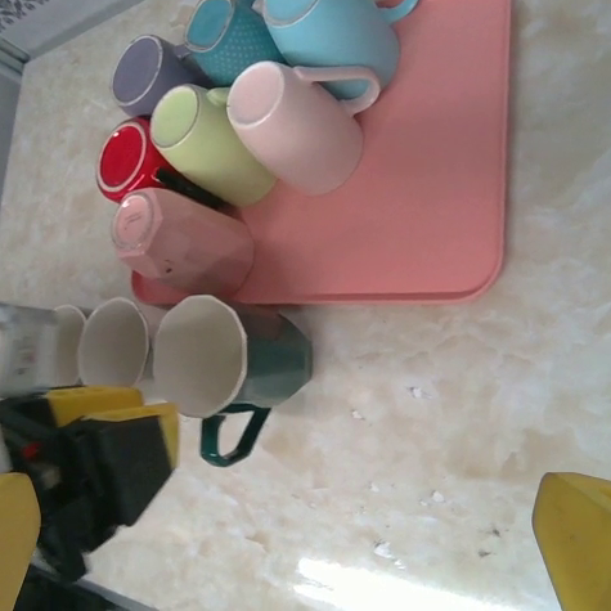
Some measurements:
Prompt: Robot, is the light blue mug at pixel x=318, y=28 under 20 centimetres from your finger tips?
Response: no

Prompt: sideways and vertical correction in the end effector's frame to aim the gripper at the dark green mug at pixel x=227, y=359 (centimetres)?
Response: left: 4 centimetres, down: 11 centimetres

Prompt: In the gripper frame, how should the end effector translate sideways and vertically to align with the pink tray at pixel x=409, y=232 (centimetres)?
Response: right: 10 centimetres, down: 5 centimetres

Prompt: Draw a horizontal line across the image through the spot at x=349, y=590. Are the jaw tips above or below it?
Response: above

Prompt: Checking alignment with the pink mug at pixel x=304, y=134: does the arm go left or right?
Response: right

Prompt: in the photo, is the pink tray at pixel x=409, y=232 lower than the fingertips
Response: no

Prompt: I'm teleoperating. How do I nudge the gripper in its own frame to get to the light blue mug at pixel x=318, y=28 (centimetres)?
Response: right: 3 centimetres, up: 10 centimetres, forward: 34 centimetres

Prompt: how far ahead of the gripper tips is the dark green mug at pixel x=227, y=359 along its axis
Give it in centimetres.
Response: 23 centimetres

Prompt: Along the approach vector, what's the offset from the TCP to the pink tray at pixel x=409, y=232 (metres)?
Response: 0.31 metres

